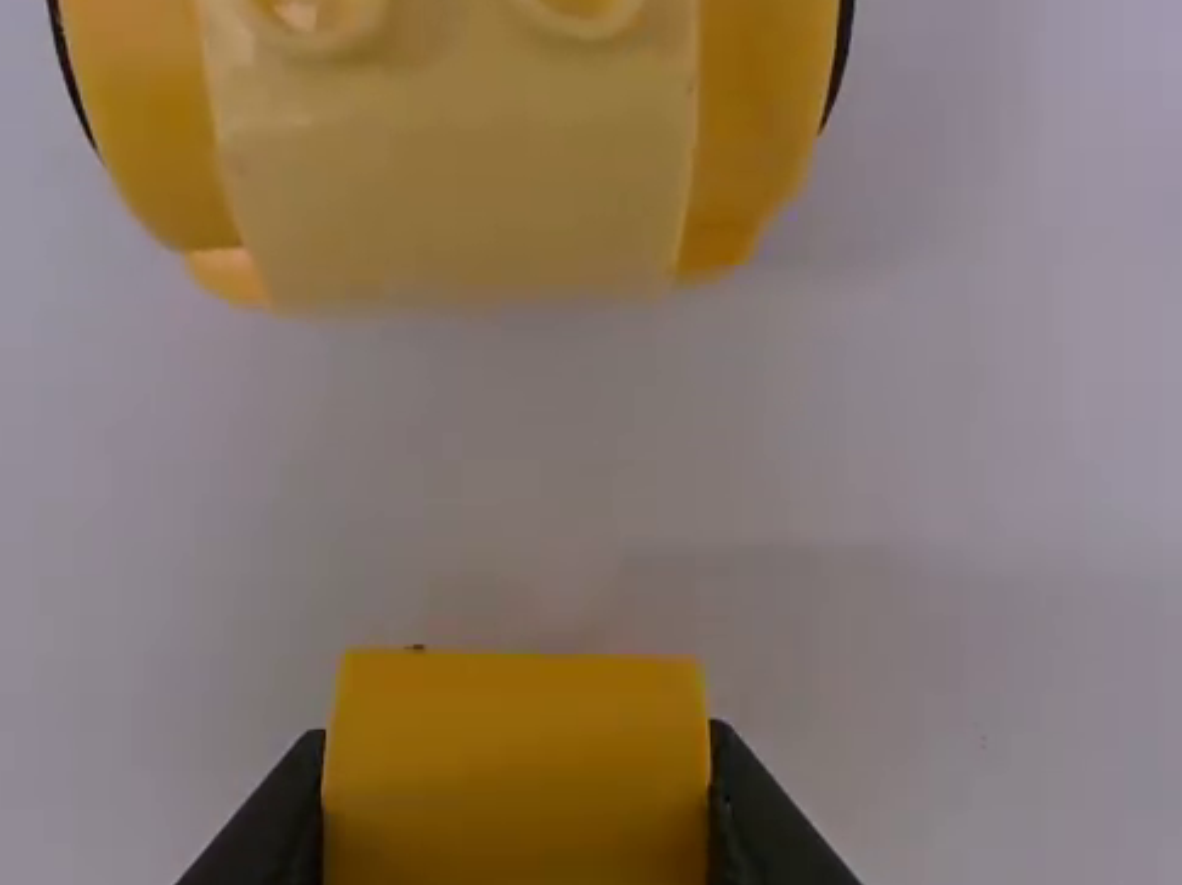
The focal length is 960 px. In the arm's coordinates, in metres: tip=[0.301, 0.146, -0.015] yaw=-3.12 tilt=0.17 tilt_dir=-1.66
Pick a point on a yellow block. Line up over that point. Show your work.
Yellow block: at (511, 808)
Where the gripper would land: (510, 781)
Error right in the picture ≈ 0.000 m
Error up in the picture ≈ 0.008 m (measured in the arm's xy plane; from this camera angle, the point appears below the landing spot)
Picture right, in the arm's axes = (cos(yaw), sin(yaw)) = (cos(-3.12), sin(-3.12)) = (-1.000, -0.022)
Picture up, in the arm's axes = (-sin(yaw), cos(yaw)) = (0.022, -1.000)
Move = error right · picture right + error up · picture up = 0.000 · (-1.000, -0.022) + 0.008 · (0.022, -1.000) = (0.000, -0.008) m
Target = tip + move = (0.301, 0.146) + (0.000, -0.008) = (0.301, 0.138) m
Distance to move = √(0.000² + (-0.008)²) = 0.008 m
Already lined up (within 0.02 m)? 0.008 < 0.02, so yes
